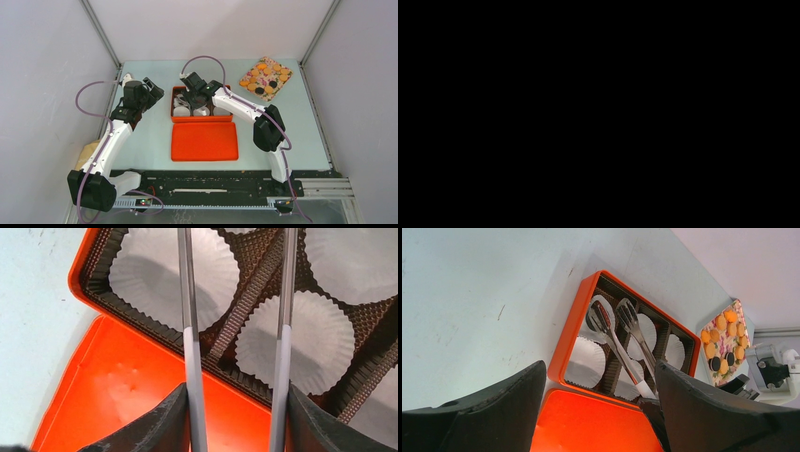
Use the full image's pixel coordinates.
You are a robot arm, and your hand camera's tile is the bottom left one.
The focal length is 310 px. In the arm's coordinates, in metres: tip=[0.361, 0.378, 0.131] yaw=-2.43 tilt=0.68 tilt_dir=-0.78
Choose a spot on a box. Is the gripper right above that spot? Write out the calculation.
Box: at (88, 288)
Spot straight below the gripper: (246, 350)
Gap right in the picture ≈ -0.107 m
Gap up in the picture ≈ 0.047 m
Picture right, in the arm's axes = (cos(yaw), sin(yaw)) = (cos(-2.43), sin(-2.43)) = (-0.757, -0.653)
Picture up, in the arm's axes = (-sin(yaw), cos(yaw)) = (0.653, -0.757)
Move = gap right × picture right + gap up × picture up = -0.107 × (-0.757, -0.653) + 0.047 × (0.653, -0.757) = (0.112, 0.034) m
Target = tip + move = (0.361, 0.378) + (0.112, 0.034) = (0.473, 0.412) m
Distance to move = √(0.112² + 0.034²) = 0.117 m
Lined up (within 0.02 m)? 0.117 ≥ 0.02, so no
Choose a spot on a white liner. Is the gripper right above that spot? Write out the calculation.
White liner: at (174, 263)
Spot straight below the gripper: (246, 350)
Gap right in the picture ≈ -0.057 m
Gap up in the picture ≈ 0.067 m
Picture right, in the arm's axes = (cos(yaw), sin(yaw)) = (cos(-2.43), sin(-2.43)) = (-0.757, -0.653)
Picture up, in the arm's axes = (-sin(yaw), cos(yaw)) = (0.653, -0.757)
Move = gap right × picture right + gap up × picture up = -0.057 × (-0.757, -0.653) + 0.067 × (0.653, -0.757) = (0.087, -0.013) m
Target = tip + move = (0.361, 0.378) + (0.087, -0.013) = (0.448, 0.365) m
Distance to move = √(0.087² + (-0.013)²) = 0.088 m
Lined up (within 0.02 m)? 0.088 ≥ 0.02, so no
